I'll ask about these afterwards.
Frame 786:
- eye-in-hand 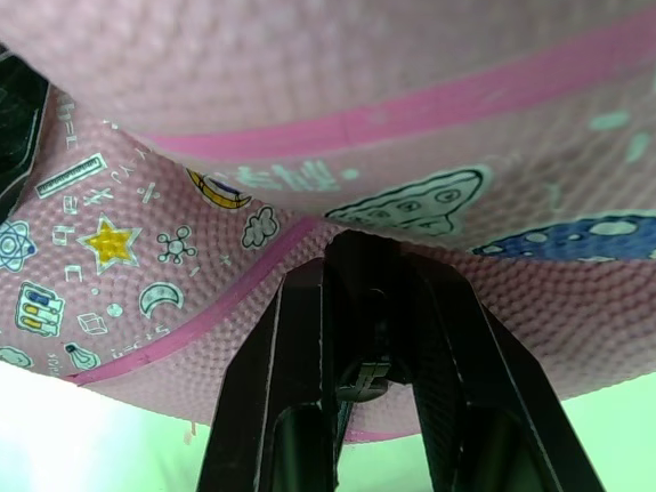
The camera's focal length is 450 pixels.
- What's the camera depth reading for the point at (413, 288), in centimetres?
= 8.3
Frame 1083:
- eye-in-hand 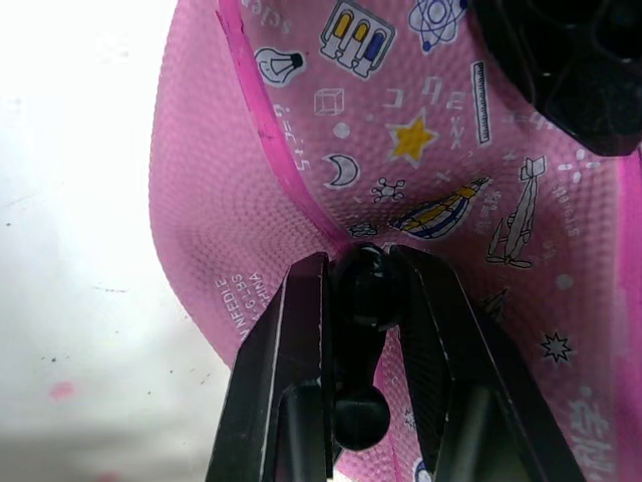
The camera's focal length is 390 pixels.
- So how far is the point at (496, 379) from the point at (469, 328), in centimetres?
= 1.0
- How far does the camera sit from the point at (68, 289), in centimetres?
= 11.8
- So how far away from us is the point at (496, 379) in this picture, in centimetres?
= 6.0
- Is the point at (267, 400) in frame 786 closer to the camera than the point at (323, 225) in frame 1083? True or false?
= True
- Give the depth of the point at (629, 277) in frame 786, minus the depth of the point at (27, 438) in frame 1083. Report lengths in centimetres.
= -3.6
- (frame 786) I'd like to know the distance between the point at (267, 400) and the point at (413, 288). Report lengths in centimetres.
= 3.5
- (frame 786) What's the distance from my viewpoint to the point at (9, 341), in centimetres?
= 8.6
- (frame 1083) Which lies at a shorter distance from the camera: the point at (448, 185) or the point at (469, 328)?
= point at (469, 328)
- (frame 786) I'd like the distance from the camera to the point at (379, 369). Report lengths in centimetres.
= 8.4
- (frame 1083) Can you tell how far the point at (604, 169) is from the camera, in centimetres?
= 7.0
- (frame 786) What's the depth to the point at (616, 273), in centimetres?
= 8.0
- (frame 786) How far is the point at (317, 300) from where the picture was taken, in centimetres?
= 7.5
